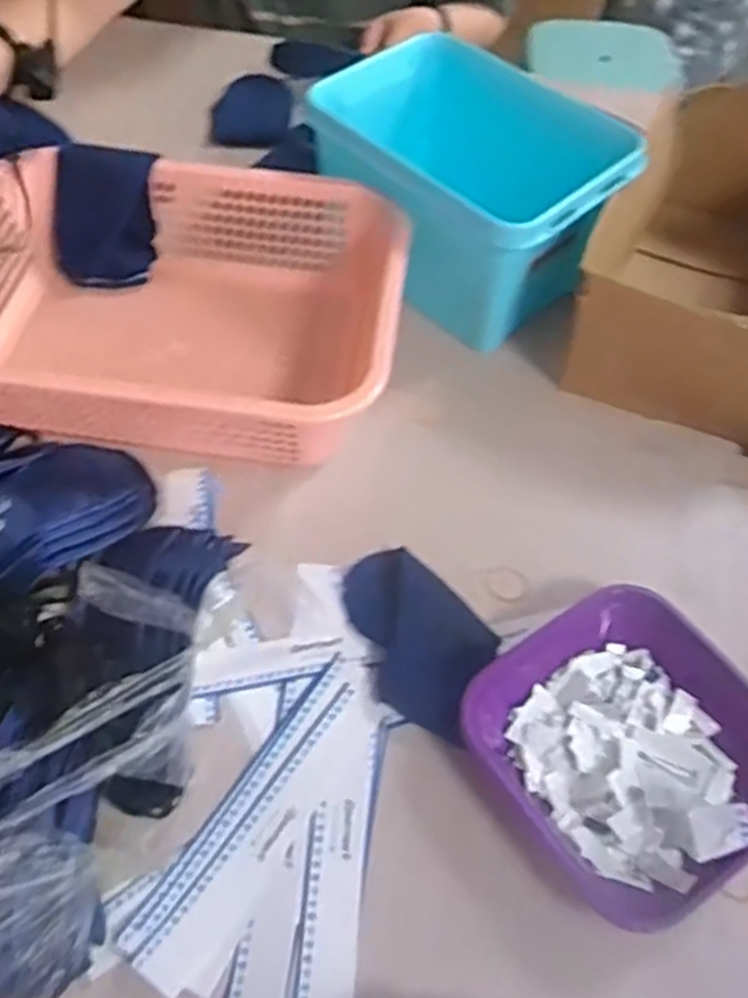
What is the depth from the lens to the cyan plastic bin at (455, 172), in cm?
83.6
